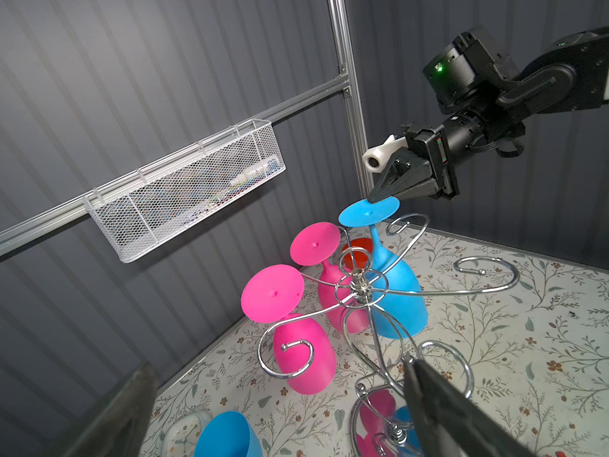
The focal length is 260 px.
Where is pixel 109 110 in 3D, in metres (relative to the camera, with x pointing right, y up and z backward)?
(-0.379, 0.214, -0.461)

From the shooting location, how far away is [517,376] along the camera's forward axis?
18.56 inches

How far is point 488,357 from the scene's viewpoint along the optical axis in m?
0.51

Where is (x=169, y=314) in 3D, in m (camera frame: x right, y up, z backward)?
(-0.349, -0.207, -0.630)

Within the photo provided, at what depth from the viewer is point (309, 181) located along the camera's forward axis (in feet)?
2.76

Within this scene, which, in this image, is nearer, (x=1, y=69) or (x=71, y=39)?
(x=1, y=69)

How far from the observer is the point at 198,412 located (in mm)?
523

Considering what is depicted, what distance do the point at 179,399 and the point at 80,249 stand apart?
394 millimetres

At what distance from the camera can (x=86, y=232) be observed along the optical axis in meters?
0.48

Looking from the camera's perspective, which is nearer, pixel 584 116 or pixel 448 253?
pixel 584 116

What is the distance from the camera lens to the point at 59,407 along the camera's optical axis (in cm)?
51.0

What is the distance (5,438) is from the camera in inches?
18.10

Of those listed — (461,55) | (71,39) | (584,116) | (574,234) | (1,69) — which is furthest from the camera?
(574,234)

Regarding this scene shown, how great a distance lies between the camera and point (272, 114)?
26.93 inches

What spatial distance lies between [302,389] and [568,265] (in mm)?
641

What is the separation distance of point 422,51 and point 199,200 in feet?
2.09

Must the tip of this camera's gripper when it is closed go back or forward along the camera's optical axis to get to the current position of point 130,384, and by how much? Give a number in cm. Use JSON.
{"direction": "back", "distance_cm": 1.9}

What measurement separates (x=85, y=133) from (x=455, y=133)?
0.61 meters

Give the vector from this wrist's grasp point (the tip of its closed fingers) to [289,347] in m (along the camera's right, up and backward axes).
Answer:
(-0.010, -0.090, -0.230)

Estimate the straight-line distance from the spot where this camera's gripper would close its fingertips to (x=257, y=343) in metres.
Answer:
0.63

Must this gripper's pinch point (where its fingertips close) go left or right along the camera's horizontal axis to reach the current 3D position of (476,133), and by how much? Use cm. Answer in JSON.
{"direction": "right", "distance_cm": 21.9}

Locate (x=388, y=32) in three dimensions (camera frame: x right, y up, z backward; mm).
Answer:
(215, 481, -698)

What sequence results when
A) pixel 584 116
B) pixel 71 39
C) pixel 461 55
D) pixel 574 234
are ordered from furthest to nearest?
pixel 574 234 > pixel 584 116 > pixel 71 39 > pixel 461 55

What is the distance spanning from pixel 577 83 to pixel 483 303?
1.477ft

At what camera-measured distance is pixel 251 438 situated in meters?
0.34

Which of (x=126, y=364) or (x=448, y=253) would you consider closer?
(x=126, y=364)

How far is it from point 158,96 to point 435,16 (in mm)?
637
